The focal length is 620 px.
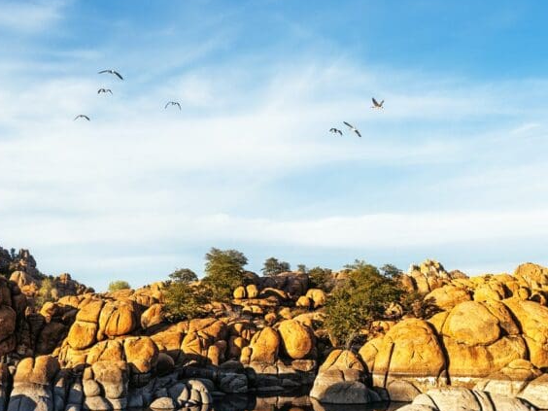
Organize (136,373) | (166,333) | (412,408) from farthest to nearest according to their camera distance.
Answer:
(166,333), (136,373), (412,408)

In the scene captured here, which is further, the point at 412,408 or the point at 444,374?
the point at 444,374

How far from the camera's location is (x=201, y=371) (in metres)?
63.0

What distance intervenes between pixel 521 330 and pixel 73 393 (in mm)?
41739

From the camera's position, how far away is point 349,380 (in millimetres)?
58392

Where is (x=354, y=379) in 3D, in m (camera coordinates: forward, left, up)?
(58.74, -7.66, -17.09)

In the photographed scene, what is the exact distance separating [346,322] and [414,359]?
1606 centimetres

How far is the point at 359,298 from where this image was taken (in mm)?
77412

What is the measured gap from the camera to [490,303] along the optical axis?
200 ft

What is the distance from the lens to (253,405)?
5606 centimetres

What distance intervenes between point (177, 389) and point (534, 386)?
3095 centimetres

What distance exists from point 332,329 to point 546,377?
2758 centimetres

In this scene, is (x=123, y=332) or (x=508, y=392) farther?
(x=123, y=332)

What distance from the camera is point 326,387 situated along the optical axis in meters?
58.4

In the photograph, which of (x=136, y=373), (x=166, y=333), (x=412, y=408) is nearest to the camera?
(x=412, y=408)

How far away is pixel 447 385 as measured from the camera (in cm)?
5681

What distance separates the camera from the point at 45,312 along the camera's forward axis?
73.3 m

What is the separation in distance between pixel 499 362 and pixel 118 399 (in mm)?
34593

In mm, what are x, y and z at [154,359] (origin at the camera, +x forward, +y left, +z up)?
(58853, 11886, -15453)

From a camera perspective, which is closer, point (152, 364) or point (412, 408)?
point (412, 408)

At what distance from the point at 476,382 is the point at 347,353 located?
12.9 meters

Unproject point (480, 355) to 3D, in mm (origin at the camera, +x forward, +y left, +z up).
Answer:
(56747, -18857, -14052)

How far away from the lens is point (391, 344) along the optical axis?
6066 centimetres
